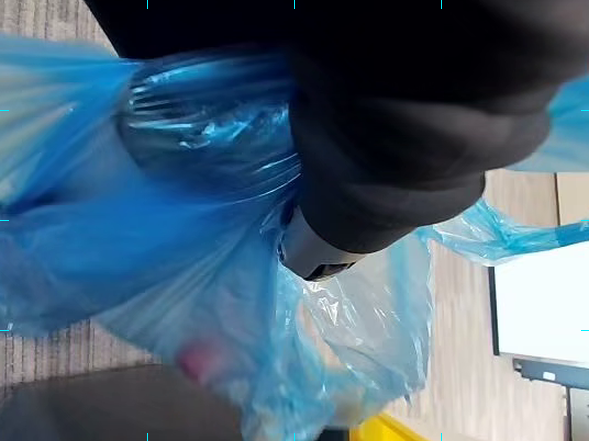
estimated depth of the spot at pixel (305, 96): 0.07 metres
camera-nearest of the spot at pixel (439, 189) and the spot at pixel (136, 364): the spot at pixel (439, 189)
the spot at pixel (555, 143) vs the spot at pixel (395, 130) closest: the spot at pixel (395, 130)
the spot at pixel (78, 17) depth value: 0.57 metres
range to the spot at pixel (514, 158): 0.07 metres
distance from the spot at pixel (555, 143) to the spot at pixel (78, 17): 0.72 metres
